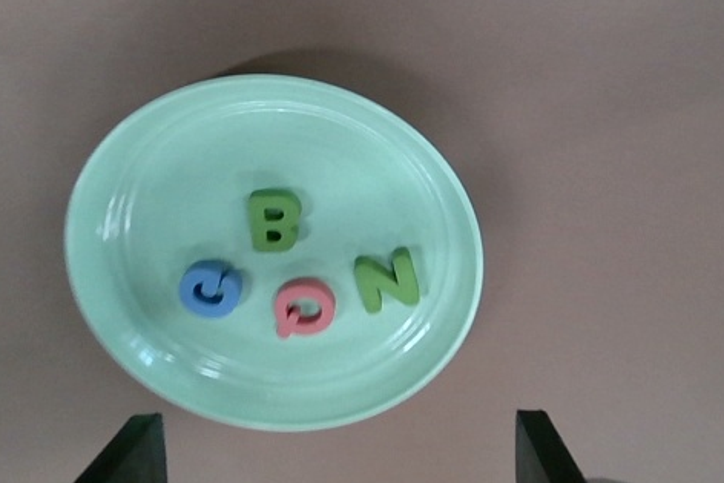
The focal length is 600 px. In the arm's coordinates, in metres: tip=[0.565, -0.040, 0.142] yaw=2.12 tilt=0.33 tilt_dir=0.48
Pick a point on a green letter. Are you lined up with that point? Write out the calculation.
Green letter: pixel (373, 279)
Spot straight below the gripper: (360, 201)
Offset right in the image ≈ 0.005 m
Offset up in the image ≈ -0.041 m
Image right, in the arm's axes = (cos(yaw), sin(yaw)) = (cos(2.12), sin(2.12)) = (-0.522, 0.853)
Image up, in the arm's axes = (-sin(yaw), cos(yaw)) = (-0.853, -0.522)
Move = offset right * image right + offset up * image up = 0.005 * (-0.522, 0.853) + (-0.041) * (-0.853, -0.522) = (0.032, 0.026) m
New position = tip + move = (0.565, -0.040) + (0.032, 0.026) = (0.597, -0.014) m
Distance to move = sqrt(0.032^2 + 0.026^2) = 0.041 m
Lined up (within 0.02 m)? 0.041 >= 0.02, so no
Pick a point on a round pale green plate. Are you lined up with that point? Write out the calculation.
Round pale green plate: pixel (163, 190)
Spot straight below the gripper: (360, 201)
Offset right in the image ≈ -0.096 m
Offset up in the image ≈ 0.007 m
Image right, in the arm's axes = (cos(yaw), sin(yaw)) = (cos(2.12), sin(2.12)) = (-0.522, 0.853)
Image up, in the arm's axes = (-sin(yaw), cos(yaw)) = (-0.853, -0.522)
Move = offset right * image right + offset up * image up = -0.096 * (-0.522, 0.853) + 0.007 * (-0.853, -0.522) = (0.044, -0.086) m
New position = tip + move = (0.565, -0.040) + (0.044, -0.086) = (0.609, -0.126) m
Distance to move = sqrt(0.044^2 + (-0.086)^2) = 0.097 m
Lined up (within 0.02 m)? 0.097 >= 0.02, so no
